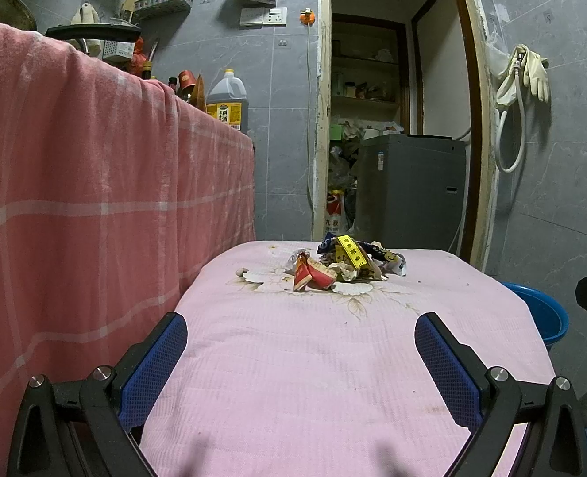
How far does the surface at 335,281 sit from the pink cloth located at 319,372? 0.163 m
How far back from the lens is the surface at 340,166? 1.850 m
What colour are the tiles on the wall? The wall tiles are grey.
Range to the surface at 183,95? 0.761 m
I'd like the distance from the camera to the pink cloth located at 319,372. 0.194 m
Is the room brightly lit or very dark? Fairly bright, with soft, even light
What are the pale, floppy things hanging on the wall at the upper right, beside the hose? Rubber gloves
